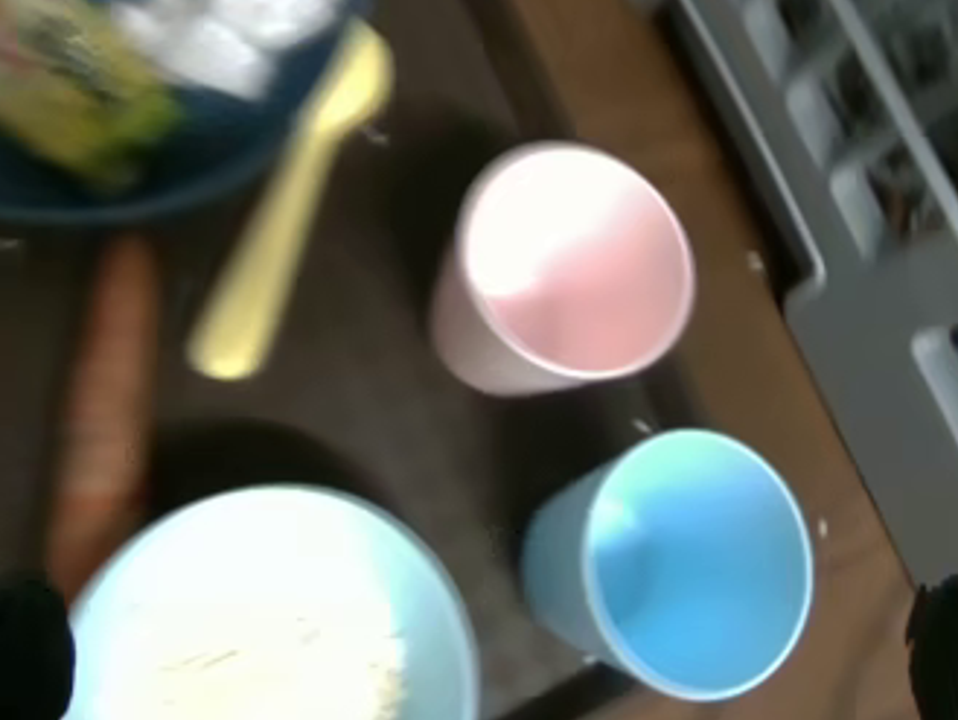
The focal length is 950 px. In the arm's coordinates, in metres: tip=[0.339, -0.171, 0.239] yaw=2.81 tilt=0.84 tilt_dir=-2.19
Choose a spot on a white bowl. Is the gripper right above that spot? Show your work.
White bowl: pixel (266, 531)
Spot straight below the gripper: (256, 622)
Offset right in the image ≈ -0.002 m
Offset up in the image ≈ 0.027 m
Image right, in the arm's axes = (cos(yaw), sin(yaw)) = (cos(2.81), sin(2.81)) = (-0.946, 0.326)
Image up, in the arm's axes = (-sin(yaw), cos(yaw)) = (-0.326, -0.946)
Move = offset right * image right + offset up * image up = -0.002 * (-0.946, 0.326) + 0.027 * (-0.326, -0.946) = (-0.007, -0.026) m
Target = tip + move = (0.339, -0.171) + (-0.007, -0.026) = (0.332, -0.197) m
Length of the move = sqrt((-0.007)^2 + (-0.026)^2) = 0.027 m
Lined up (within 0.02 m)? 0.027 >= 0.02, so no
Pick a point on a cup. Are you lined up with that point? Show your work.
Cup: pixel (668, 552)
Spot straight below the gripper: (256, 622)
Offset right in the image ≈ 0.143 m
Offset up in the image ≈ 0.026 m
Image right, in the arm's axes = (cos(yaw), sin(yaw)) = (cos(2.81), sin(2.81)) = (-0.946, 0.326)
Image up, in the arm's axes = (-sin(yaw), cos(yaw)) = (-0.326, -0.946)
Move = offset right * image right + offset up * image up = 0.143 * (-0.946, 0.326) + 0.026 * (-0.326, -0.946) = (-0.144, 0.022) m
Target = tip + move = (0.339, -0.171) + (-0.144, 0.022) = (0.195, -0.149) m
Length of the move = sqrt((-0.144)^2 + 0.022^2) = 0.146 m
Lined up (within 0.02 m)? 0.146 >= 0.02, so no
